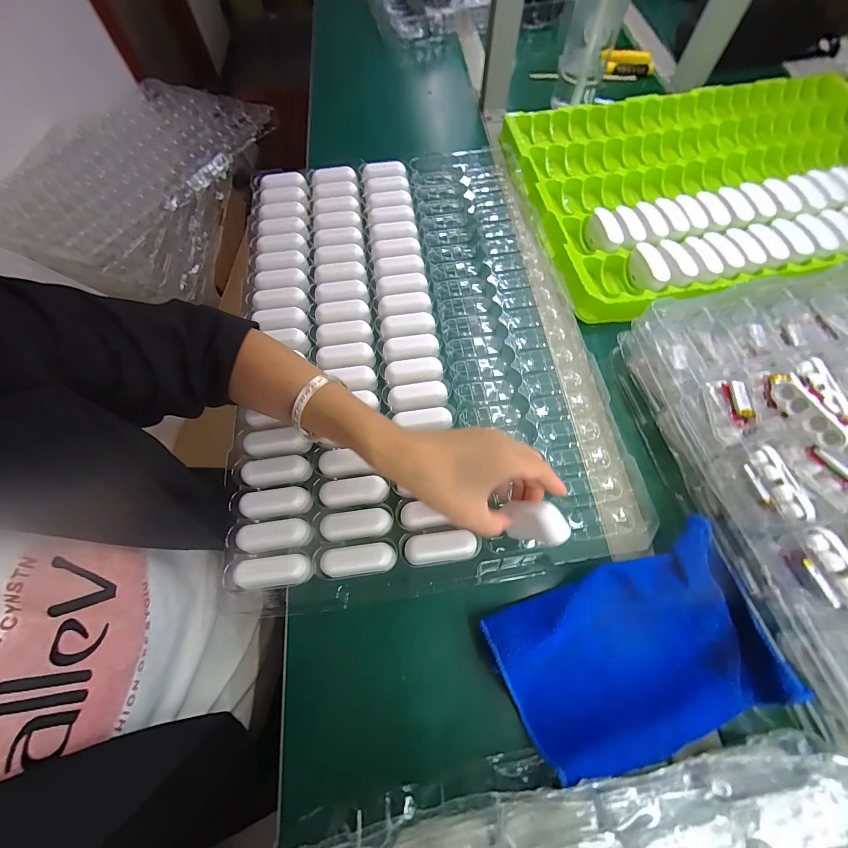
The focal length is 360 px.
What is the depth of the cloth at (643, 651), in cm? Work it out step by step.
Endpoints: (520, 719), (748, 608)
Actual size ~ 19.9 cm
Apparent size = sqrt((748 - 520)**2 + (719 - 608)**2) = 254 px
Depth = focal length * actual size / apparent size = 360 * 19.9 / 254 = 28.2 cm
